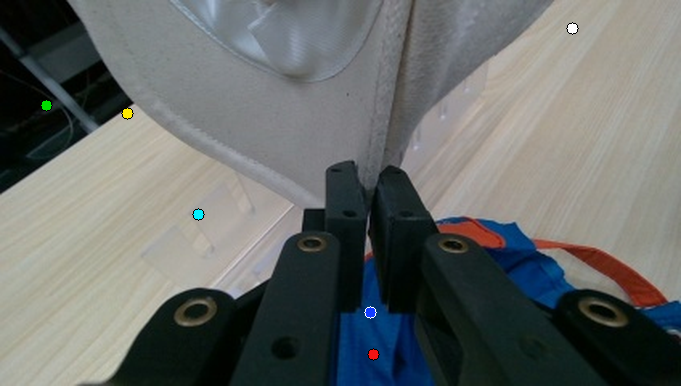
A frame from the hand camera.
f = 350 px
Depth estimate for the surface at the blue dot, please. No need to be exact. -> 7 in
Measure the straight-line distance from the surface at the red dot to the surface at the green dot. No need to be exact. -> 77 in
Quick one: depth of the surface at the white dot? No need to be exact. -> 15 in
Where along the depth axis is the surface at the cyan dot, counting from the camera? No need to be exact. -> 8 in
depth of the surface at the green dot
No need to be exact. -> 60 in
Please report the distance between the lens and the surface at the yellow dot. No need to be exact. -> 16 in
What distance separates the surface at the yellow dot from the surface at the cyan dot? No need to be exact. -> 11 in
